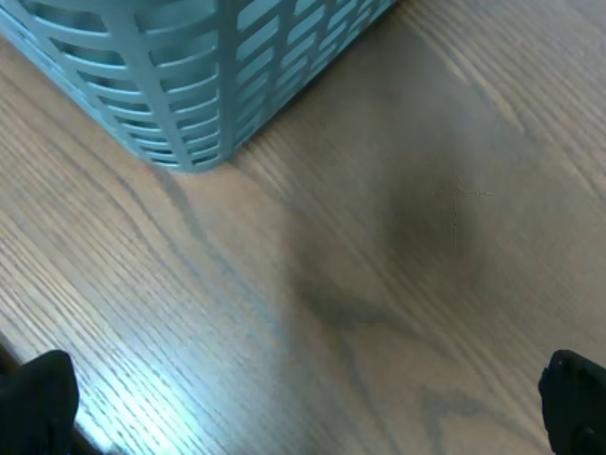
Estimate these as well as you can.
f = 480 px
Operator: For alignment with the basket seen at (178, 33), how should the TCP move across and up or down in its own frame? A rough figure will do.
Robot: left 0.04 m, then up 0.05 m
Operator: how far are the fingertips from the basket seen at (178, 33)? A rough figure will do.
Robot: 0.13 m
